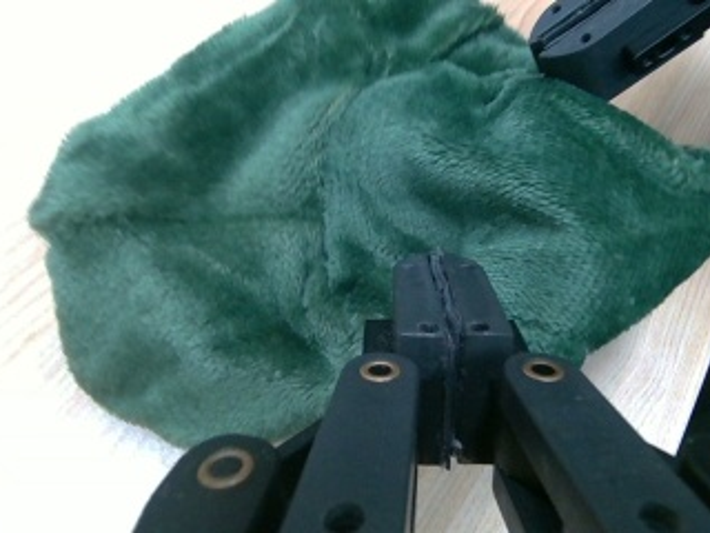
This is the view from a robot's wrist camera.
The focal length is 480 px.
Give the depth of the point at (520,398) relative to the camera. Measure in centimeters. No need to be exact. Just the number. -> 6
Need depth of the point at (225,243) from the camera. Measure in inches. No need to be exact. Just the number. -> 5
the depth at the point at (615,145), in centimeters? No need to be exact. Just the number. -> 11
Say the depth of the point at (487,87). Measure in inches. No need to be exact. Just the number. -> 5
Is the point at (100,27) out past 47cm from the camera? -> no
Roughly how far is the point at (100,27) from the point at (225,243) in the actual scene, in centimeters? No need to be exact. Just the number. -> 14
